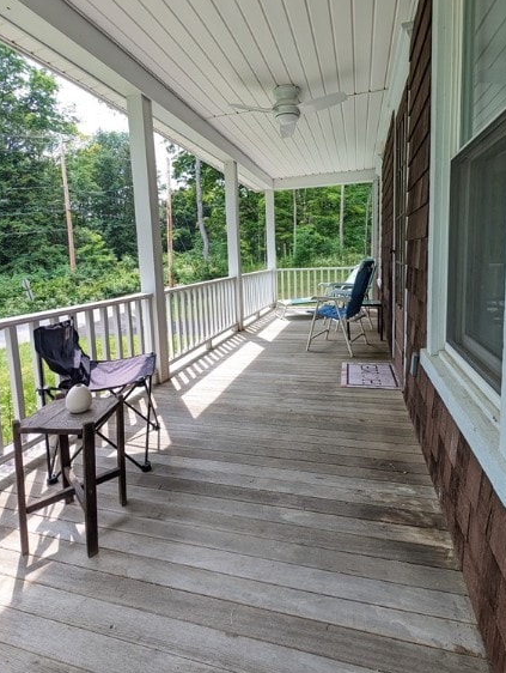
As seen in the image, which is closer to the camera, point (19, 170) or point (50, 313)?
point (50, 313)

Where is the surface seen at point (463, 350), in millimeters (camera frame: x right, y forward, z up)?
(909, 1591, -47)

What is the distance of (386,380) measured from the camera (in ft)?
11.4

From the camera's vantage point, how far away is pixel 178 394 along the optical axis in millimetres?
3387

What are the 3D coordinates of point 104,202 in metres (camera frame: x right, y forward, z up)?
(-5.74, 13.89, 5.26)

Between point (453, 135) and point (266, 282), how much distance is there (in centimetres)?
599

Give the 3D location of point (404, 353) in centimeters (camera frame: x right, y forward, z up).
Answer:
(118, 287, -11)

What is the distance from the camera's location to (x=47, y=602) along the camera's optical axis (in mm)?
1465

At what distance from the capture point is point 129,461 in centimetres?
236

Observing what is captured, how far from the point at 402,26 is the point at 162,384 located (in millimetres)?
3461

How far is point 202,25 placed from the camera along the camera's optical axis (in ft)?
7.62

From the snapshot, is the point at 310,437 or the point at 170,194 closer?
the point at 310,437

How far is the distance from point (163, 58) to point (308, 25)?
1.19 m

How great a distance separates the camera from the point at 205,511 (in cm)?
188

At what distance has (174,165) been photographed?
15.4 meters

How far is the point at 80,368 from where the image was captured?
7.70 feet

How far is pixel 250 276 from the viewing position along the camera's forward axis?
6.54 m

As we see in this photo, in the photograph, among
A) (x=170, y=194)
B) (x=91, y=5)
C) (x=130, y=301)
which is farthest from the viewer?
(x=170, y=194)

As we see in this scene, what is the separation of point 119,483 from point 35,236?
12.9m

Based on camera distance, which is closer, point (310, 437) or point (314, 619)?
point (314, 619)

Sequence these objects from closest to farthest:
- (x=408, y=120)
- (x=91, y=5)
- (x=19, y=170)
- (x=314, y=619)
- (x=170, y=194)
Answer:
1. (x=314, y=619)
2. (x=91, y=5)
3. (x=408, y=120)
4. (x=19, y=170)
5. (x=170, y=194)

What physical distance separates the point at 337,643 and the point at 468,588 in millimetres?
504

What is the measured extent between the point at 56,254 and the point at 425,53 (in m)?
13.5
